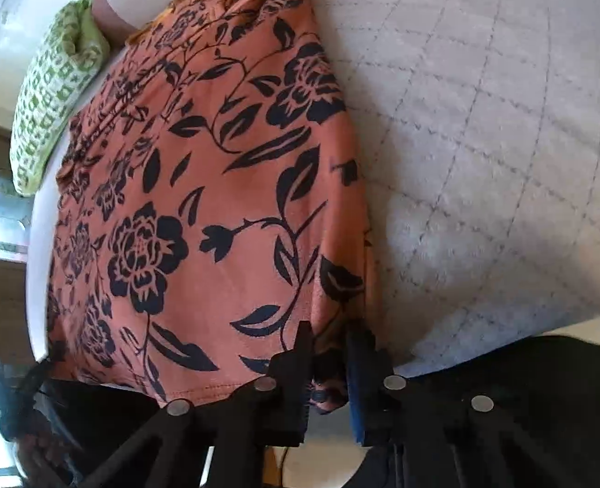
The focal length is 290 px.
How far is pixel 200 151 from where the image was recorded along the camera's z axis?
17.3 cm

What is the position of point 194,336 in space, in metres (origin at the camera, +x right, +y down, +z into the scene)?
(-0.064, 0.055, 0.157)

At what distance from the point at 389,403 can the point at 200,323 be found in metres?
0.120

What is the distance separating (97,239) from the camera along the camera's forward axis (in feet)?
0.750

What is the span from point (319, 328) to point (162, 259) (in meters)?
0.116

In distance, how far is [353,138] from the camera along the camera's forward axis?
130 millimetres

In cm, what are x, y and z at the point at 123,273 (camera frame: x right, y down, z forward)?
(-14.0, 2.2, 19.3)

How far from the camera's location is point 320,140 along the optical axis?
0.134 meters

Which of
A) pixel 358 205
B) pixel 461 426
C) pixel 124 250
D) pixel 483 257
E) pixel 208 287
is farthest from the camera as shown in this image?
pixel 124 250

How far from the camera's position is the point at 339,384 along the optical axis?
0.112 metres

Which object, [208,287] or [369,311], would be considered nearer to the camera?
[369,311]

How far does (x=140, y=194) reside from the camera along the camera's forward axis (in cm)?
19.6

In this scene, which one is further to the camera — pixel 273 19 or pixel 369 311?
pixel 273 19

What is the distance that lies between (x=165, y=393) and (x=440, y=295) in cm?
18.6

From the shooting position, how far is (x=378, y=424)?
2.51 inches

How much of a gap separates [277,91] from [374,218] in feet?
0.323

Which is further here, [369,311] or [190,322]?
[190,322]

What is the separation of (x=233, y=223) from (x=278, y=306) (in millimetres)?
51

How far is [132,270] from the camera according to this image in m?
0.188

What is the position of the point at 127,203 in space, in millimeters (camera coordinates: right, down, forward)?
(-144, -34, 205)

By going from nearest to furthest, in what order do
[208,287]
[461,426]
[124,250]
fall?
[461,426], [208,287], [124,250]

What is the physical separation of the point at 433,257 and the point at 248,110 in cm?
13.5

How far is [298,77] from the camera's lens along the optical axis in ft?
0.495
